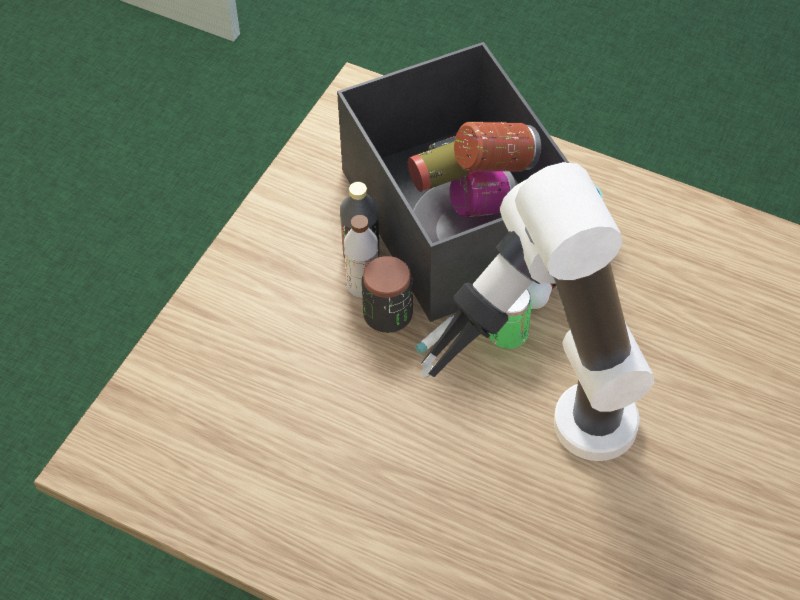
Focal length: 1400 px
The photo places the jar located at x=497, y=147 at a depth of 2.45 metres.
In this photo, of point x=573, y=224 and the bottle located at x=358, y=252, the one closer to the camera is point x=573, y=224.
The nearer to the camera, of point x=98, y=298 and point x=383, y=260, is point x=383, y=260.
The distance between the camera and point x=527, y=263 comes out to 2.00 metres.
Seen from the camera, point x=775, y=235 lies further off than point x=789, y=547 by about 0.38 metres.
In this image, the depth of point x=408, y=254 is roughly 2.51 metres.
